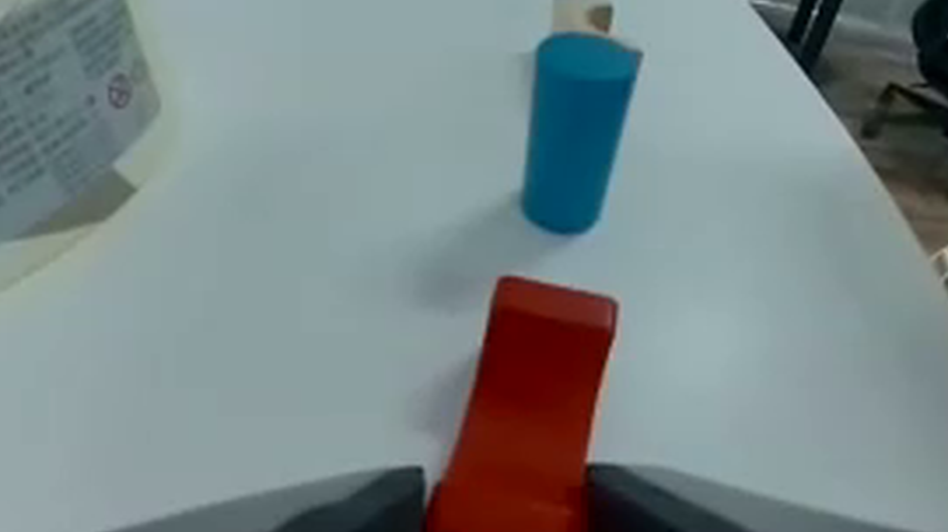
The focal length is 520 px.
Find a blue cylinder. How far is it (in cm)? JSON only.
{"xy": [582, 131], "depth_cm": 14.5}
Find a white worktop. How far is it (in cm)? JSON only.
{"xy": [292, 309], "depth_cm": 14.6}
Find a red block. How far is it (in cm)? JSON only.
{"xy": [533, 393], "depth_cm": 12.1}
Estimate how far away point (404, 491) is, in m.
0.089
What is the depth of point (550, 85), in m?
0.139
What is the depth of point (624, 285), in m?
0.160
